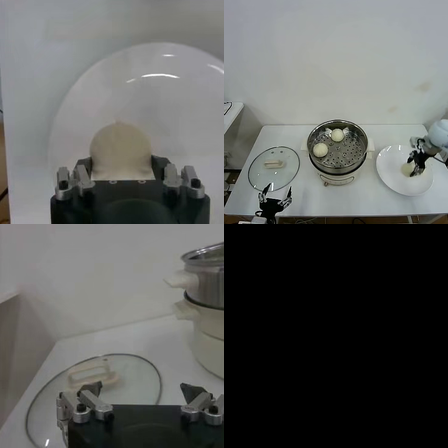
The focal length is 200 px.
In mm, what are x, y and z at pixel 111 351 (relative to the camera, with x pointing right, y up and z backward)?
(0, -43, -578)

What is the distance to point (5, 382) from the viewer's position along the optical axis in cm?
86.4

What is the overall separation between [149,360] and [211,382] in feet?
0.53

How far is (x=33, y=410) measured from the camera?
1.404 feet

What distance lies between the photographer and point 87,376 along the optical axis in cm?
40.7

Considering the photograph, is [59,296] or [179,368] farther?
[59,296]

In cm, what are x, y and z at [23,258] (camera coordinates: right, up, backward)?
(-27.5, 24.2, -65.7)

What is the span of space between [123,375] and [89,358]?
0.14 metres

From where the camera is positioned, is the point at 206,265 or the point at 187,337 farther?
the point at 187,337

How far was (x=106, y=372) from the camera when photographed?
0.40 metres

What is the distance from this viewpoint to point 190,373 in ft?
1.31

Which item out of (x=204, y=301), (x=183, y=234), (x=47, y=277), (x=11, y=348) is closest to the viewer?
(x=204, y=301)

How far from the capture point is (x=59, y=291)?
2.270 ft

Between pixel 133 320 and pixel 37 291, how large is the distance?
338 millimetres

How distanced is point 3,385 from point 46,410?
0.55 metres

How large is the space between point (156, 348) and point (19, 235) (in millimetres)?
527

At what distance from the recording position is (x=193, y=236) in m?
0.58

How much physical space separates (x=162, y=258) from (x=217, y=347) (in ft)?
1.28

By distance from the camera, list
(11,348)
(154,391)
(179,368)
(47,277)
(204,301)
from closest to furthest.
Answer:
(204,301) → (154,391) → (179,368) → (47,277) → (11,348)

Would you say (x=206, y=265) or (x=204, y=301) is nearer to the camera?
(x=206, y=265)

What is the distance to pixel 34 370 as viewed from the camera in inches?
32.67

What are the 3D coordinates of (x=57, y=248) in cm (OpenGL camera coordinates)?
(-16.6, 26.9, -63.7)

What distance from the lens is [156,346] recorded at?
0.53 m
